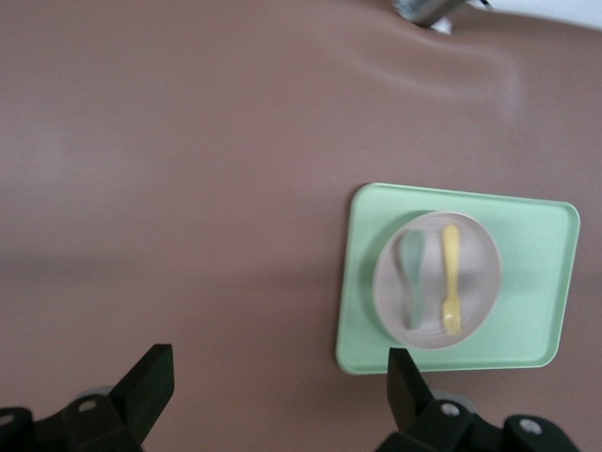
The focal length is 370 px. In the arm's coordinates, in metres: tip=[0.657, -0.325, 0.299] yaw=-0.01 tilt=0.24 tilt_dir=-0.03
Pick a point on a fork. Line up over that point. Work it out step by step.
Fork: pixel (450, 234)
Going straight down, the gripper lands at: (239, 258)
Offset right in the picture ~ 0.292 m
Offset up in the picture ~ 0.019 m
Picture right, in the arm's axes = (cos(yaw), sin(yaw)) = (cos(-0.01), sin(-0.01)) = (1.000, -0.010)
Picture up, in the arm's axes = (-sin(yaw), cos(yaw)) = (0.010, 1.000)
Move = offset right * picture right + offset up * picture up = 0.292 * (1.000, -0.010) + 0.019 * (0.010, 1.000) = (0.292, 0.016) m
Target = tip + move = (0.657, -0.325) + (0.292, 0.016) = (0.949, -0.309) m
Length of the move = sqrt(0.292**2 + 0.016**2) = 0.292 m
Lined up before moving (within 0.02 m)? 0.292 >= 0.02, so no
